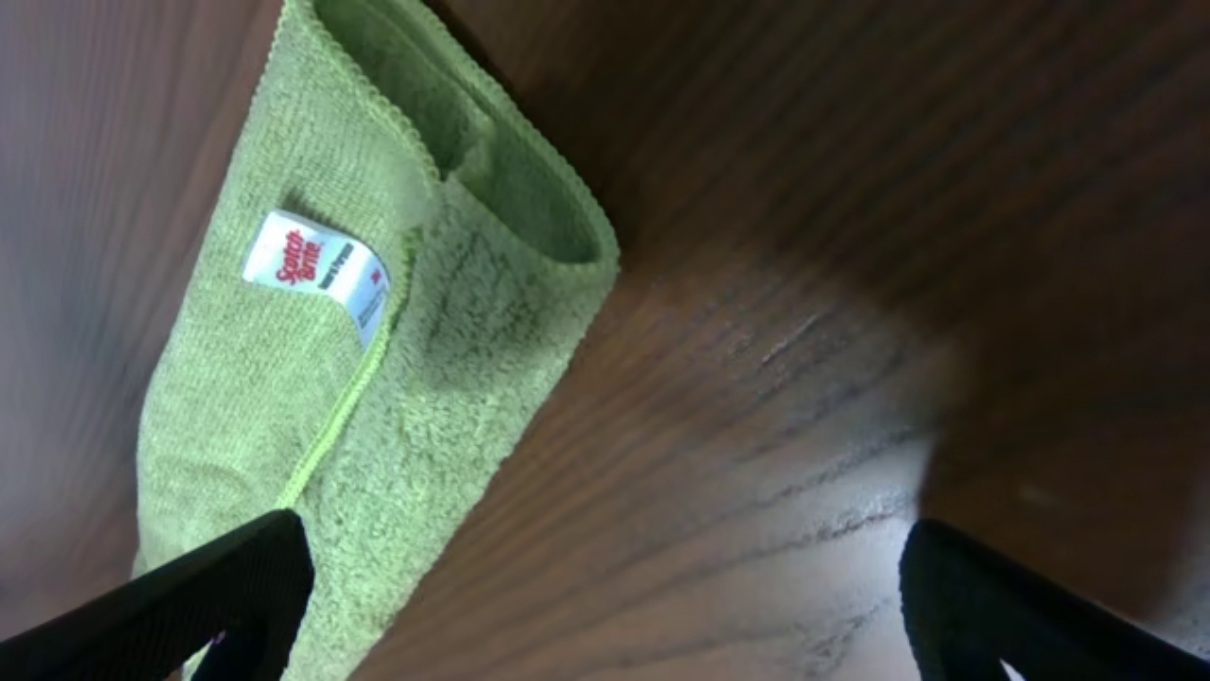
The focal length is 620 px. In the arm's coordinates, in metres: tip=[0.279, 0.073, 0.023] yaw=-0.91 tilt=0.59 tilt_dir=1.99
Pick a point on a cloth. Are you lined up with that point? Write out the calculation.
Cloth: pixel (309, 424)
Where the gripper would land: (695, 468)
Error right in the image ≈ -0.111 m
Error up in the image ≈ -0.012 m, ignoring height (the point only appears above the landing spot because of the viewpoint)
Image right, in the arm's axes = (cos(yaw), sin(yaw)) = (cos(-0.91), sin(-0.91)) = (0.614, -0.790)
Image up, in the arm's axes = (-sin(yaw), cos(yaw)) = (0.790, 0.614)
Move = error right · image right + error up · image up = -0.111 · (0.614, -0.790) + (-0.012) · (0.790, 0.614) = (-0.078, 0.080) m
Target = tip + move = (0.279, 0.073) + (-0.078, 0.080) = (0.201, 0.153) m
Length of the move = √((-0.078)² + 0.080²) = 0.112 m
Lined up (within 0.02 m)? 0.112 ≥ 0.02, so no
